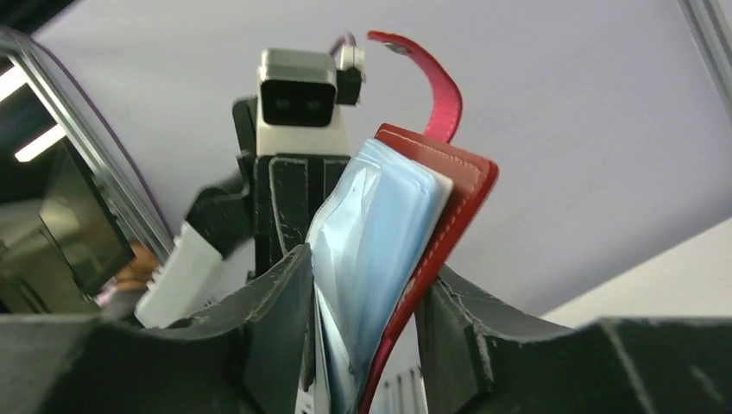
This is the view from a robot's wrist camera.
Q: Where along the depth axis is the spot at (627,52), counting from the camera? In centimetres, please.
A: 62.6
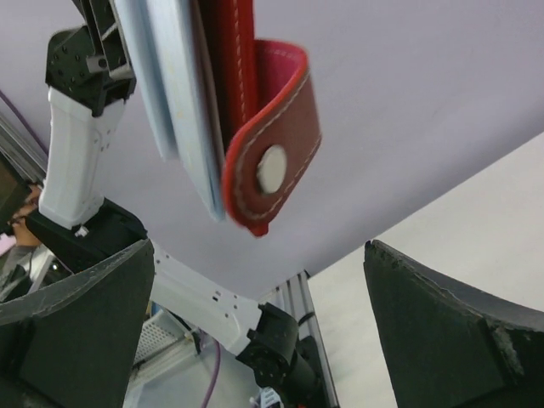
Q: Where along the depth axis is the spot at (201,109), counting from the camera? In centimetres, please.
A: 10.3
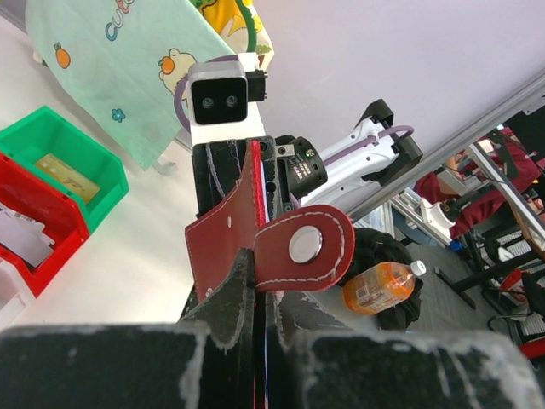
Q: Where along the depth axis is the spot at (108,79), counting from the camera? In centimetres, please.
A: 60.2
